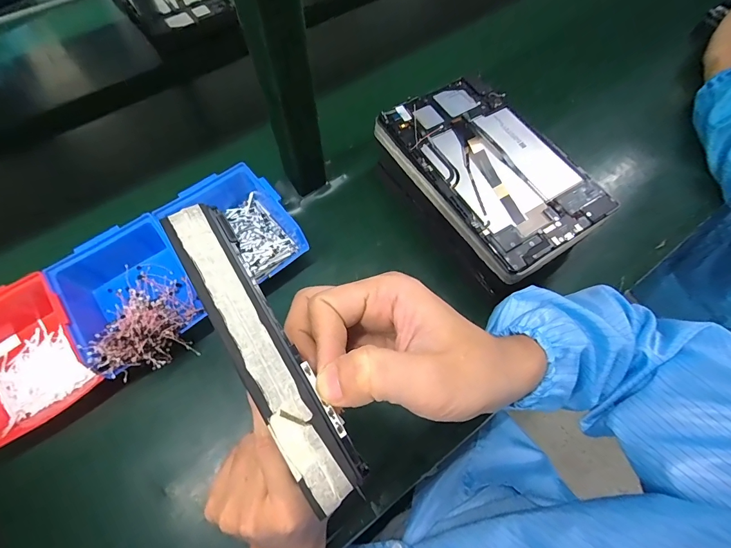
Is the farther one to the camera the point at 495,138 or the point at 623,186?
the point at 623,186

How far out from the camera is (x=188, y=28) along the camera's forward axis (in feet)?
2.005

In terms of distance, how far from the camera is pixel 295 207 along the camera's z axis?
1.610 ft

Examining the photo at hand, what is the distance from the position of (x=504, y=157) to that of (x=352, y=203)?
20.2cm

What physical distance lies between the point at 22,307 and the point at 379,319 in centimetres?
46.3

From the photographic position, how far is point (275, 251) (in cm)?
44.2

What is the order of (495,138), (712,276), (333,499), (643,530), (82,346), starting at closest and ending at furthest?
(333,499) → (643,530) → (82,346) → (495,138) → (712,276)

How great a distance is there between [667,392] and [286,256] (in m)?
0.377

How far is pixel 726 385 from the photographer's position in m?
0.258

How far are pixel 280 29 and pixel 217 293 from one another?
0.255 metres

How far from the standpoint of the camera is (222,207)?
1.548 ft

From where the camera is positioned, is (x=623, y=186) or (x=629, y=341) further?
(x=623, y=186)

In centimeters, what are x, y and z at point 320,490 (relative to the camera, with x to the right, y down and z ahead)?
(-1.8, 8.9, 14.9)

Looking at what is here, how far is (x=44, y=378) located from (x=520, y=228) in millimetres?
520

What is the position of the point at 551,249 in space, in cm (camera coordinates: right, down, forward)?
(18.3, -2.4, 35.4)

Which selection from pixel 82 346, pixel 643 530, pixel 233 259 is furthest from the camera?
pixel 82 346

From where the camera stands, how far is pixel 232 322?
16.1cm

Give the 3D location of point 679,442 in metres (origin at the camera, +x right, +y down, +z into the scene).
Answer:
(0.210, 0.113, 0.242)

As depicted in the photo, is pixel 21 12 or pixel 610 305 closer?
pixel 610 305

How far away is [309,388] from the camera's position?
0.163m

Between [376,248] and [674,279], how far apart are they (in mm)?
687

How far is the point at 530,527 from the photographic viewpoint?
0.935 ft

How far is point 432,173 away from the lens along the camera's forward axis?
1.282 feet
